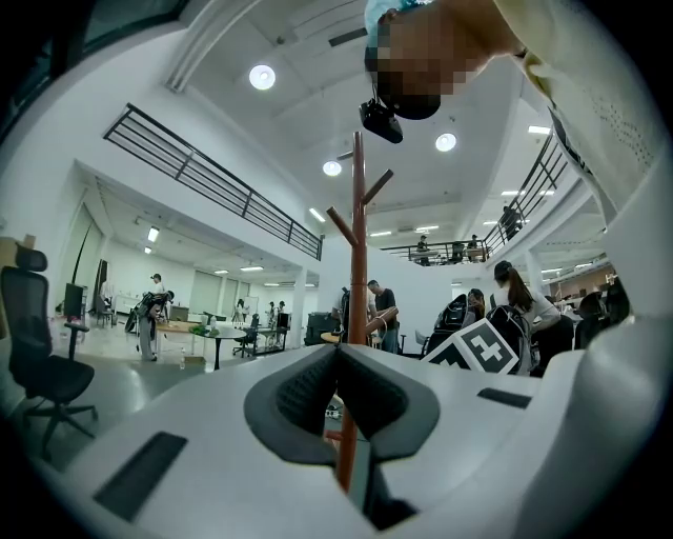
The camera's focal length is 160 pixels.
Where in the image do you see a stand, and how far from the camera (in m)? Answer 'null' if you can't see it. (358, 253), 0.32 m
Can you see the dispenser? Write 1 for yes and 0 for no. 0
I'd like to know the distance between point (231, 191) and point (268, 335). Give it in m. About 3.79 m
